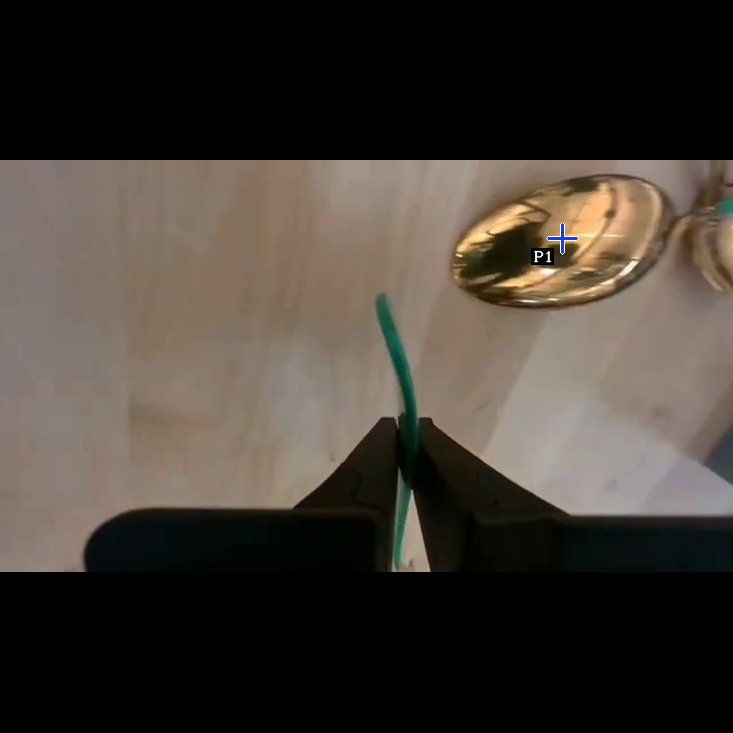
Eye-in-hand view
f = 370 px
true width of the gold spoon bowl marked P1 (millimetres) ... 43
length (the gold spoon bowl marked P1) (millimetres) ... 79
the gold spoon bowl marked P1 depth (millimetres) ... 121
